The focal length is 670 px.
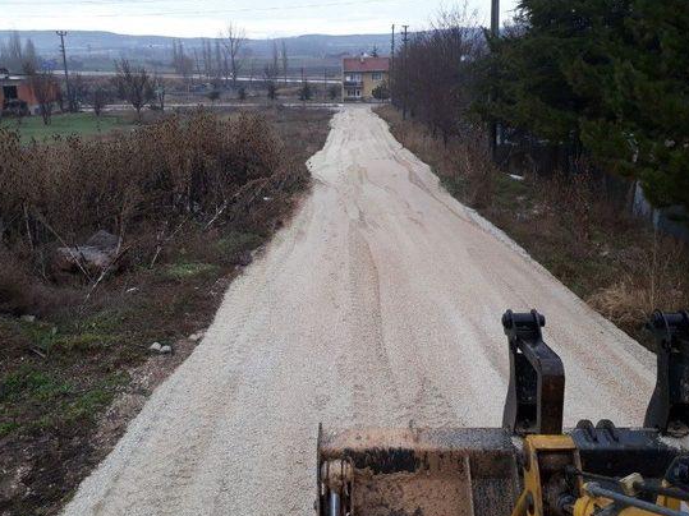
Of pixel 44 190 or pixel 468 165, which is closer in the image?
pixel 44 190

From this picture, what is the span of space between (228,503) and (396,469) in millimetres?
2272

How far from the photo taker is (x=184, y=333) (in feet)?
28.2

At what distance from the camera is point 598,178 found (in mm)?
18094

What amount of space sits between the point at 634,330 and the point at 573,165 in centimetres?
1133

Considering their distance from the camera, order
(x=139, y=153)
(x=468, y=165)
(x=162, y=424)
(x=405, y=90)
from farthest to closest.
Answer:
(x=405, y=90)
(x=468, y=165)
(x=139, y=153)
(x=162, y=424)

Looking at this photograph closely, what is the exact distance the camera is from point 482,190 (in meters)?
17.5

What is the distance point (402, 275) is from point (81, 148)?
23.2 ft

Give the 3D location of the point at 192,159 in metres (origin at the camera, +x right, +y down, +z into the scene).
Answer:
(-3.60, -2.35, 15.90)

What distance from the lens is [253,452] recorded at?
19.0 feet

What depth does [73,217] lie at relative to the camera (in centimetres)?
1265

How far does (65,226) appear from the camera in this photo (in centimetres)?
1247

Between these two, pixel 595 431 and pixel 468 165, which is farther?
pixel 468 165

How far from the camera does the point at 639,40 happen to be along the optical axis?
12.9 metres

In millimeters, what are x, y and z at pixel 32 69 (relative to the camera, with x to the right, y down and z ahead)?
(-29823, -18037, 64060)

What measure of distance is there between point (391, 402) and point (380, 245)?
6.69 m

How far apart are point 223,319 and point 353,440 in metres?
6.02

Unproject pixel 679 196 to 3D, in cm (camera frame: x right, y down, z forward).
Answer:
(449, -83, 897)

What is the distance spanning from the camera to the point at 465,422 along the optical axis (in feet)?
20.7

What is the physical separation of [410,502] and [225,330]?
18.9ft

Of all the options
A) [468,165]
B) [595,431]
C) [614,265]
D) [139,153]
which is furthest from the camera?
[468,165]

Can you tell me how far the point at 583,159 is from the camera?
55.0 feet

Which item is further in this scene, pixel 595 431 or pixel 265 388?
pixel 265 388
